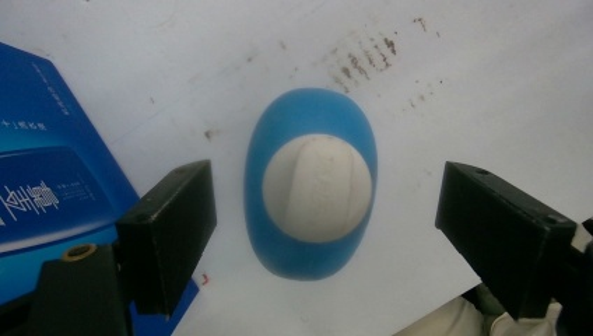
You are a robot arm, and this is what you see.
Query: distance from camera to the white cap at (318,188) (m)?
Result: 0.081 m
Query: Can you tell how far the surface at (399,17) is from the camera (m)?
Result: 0.265 m
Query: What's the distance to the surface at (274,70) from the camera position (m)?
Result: 0.269 m
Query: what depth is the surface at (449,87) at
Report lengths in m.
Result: 0.272 m
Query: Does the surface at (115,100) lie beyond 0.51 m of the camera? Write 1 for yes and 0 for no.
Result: 0
